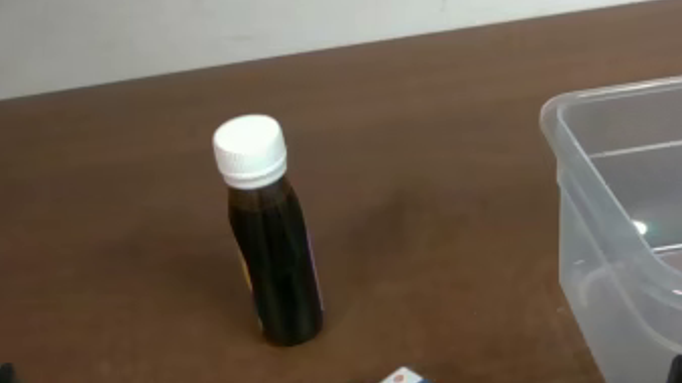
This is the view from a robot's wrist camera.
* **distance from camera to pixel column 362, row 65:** 0.588 m
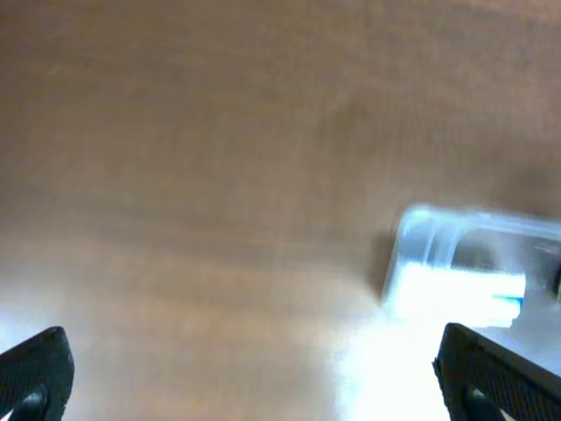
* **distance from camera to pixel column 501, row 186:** 0.392 m
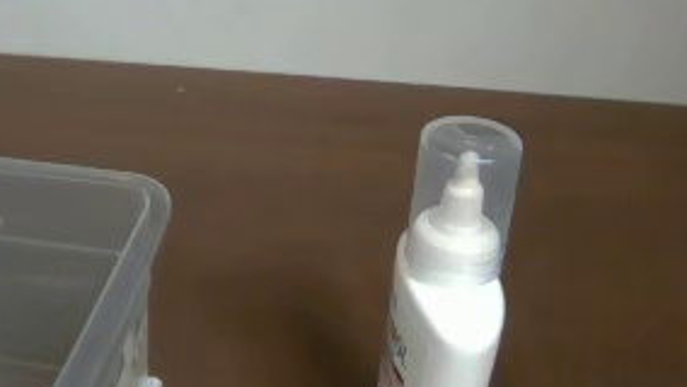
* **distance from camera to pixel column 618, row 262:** 0.445 m
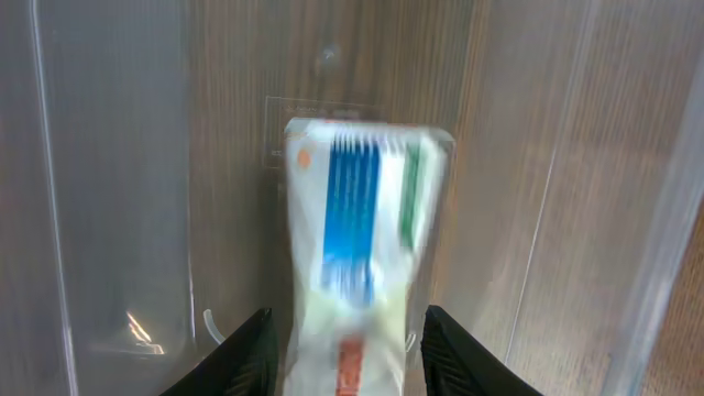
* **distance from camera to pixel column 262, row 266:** 0.166 m
